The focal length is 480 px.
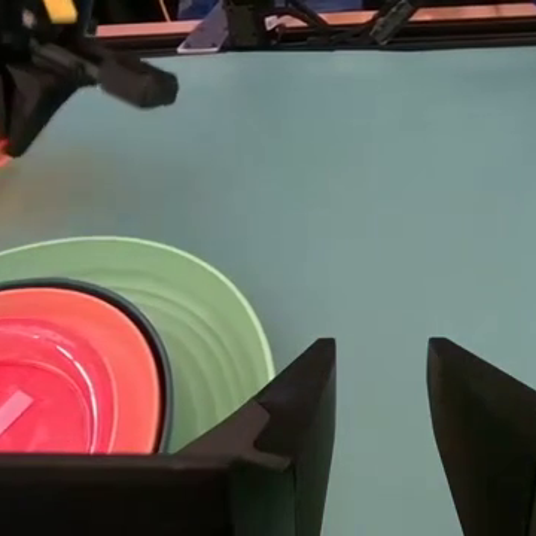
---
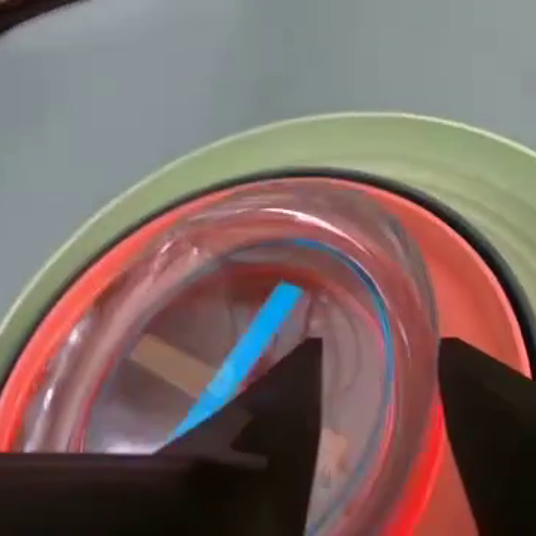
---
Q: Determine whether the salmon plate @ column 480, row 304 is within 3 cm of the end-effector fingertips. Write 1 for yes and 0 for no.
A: 0
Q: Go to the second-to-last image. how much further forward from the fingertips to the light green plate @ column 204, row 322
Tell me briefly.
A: The light green plate @ column 204, row 322: 13.6 cm.
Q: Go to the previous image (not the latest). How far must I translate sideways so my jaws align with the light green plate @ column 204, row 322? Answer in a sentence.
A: It's 8.0 cm to the left.
